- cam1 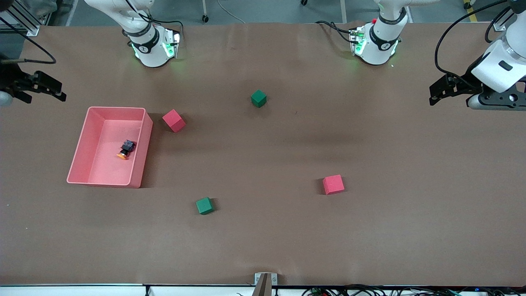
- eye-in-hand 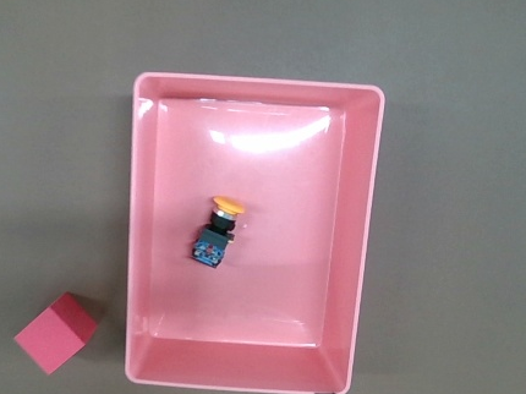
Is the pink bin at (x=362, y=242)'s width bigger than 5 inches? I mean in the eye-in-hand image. Yep.
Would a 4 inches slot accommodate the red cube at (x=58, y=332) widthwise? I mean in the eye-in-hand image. Yep.
